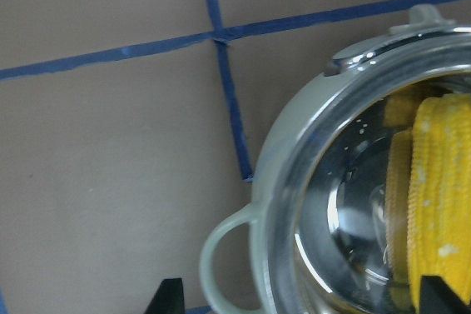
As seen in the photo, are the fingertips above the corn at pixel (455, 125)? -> No.
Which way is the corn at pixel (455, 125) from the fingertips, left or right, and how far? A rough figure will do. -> Right 4 in.
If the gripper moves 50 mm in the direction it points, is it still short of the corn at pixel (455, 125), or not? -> Yes.
